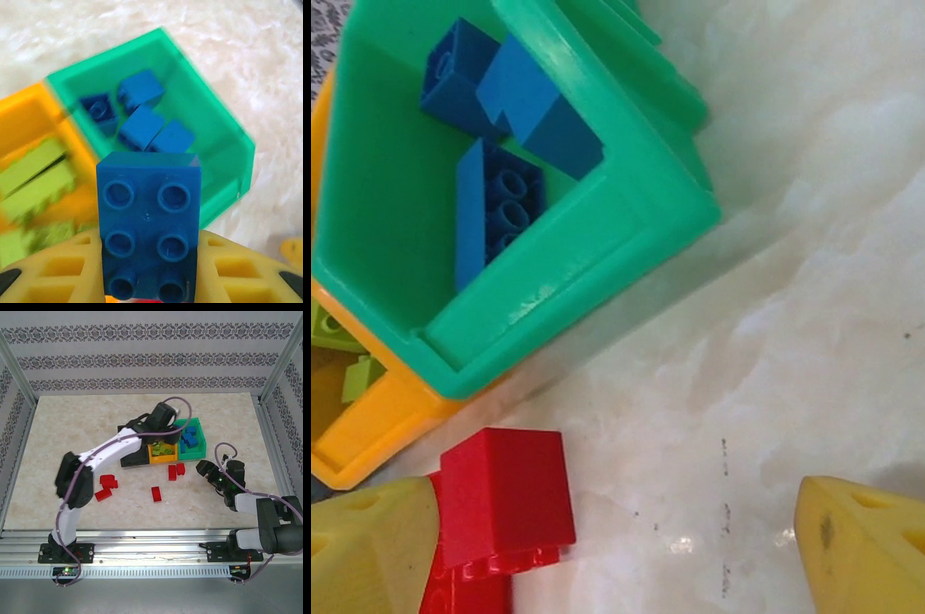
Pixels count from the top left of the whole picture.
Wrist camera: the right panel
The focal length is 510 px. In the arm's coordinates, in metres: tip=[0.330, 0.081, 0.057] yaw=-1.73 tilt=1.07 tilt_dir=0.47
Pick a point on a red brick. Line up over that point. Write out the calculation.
Red brick: at (506, 492)
Going straight down, the gripper lands at: (757, 498)
Error right in the image ≈ -0.073 m
Error up in the image ≈ 0.001 m
Image right, in the arm's axes = (cos(yaw), sin(yaw)) = (cos(-1.73), sin(-1.73)) = (-0.159, -0.987)
Image up, in the arm's axes = (-sin(yaw), cos(yaw)) = (0.987, -0.159)
Move = error right × image right + error up × image up = -0.073 × (-0.159, -0.987) + 0.001 × (0.987, -0.159) = (0.013, 0.072) m
New position = tip + move = (0.330, 0.081) + (0.013, 0.072) = (0.343, 0.153) m
Length of the move = √(0.013² + 0.072²) = 0.073 m
Lined up before moving (within 0.02 m)? 0.073 ≥ 0.02, so no
